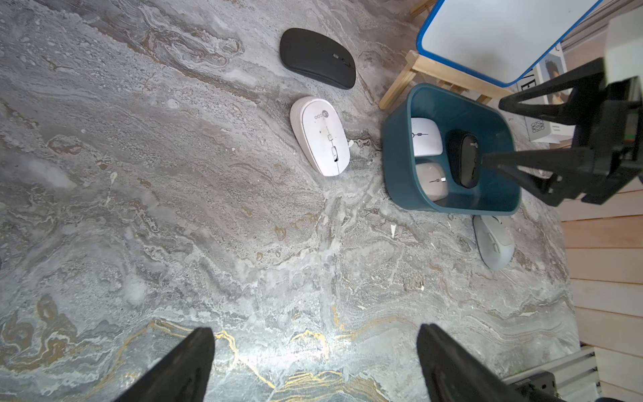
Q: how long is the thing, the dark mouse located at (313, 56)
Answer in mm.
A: around 106mm
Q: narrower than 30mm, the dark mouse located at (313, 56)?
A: nope
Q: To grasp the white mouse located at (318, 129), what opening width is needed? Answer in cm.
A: I'd say 5.7cm.
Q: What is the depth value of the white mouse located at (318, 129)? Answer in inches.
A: Depth: 10.4in.
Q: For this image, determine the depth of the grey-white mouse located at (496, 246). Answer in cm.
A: Depth: 36.9cm.
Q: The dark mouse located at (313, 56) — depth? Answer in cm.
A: 29.0cm.
